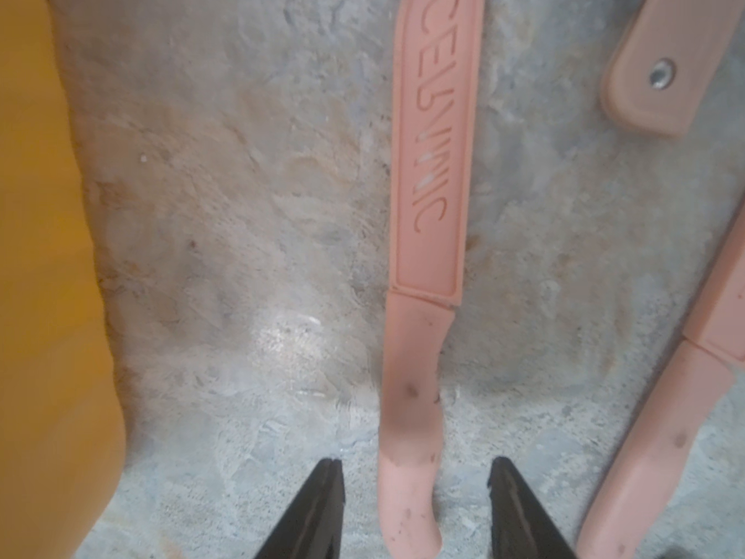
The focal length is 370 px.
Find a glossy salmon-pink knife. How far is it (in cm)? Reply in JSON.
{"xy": [441, 8], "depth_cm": 8.3}
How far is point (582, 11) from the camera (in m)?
0.087
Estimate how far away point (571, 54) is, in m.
0.089
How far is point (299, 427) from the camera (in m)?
0.118
